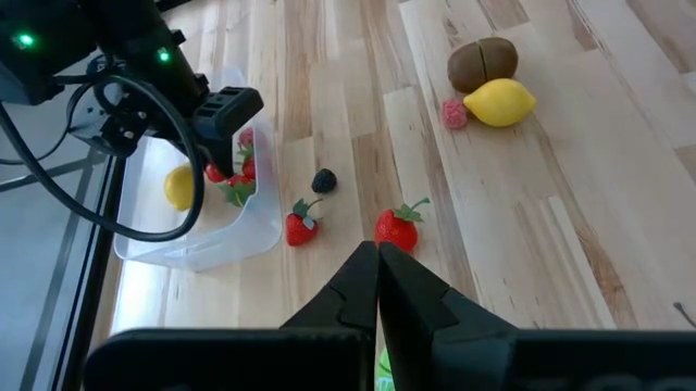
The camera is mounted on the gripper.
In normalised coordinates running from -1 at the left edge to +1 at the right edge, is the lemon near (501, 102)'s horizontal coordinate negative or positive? Positive.
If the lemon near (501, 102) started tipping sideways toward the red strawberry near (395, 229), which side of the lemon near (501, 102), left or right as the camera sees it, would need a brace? Left.
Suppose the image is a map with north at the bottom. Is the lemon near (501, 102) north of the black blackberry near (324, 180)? No.
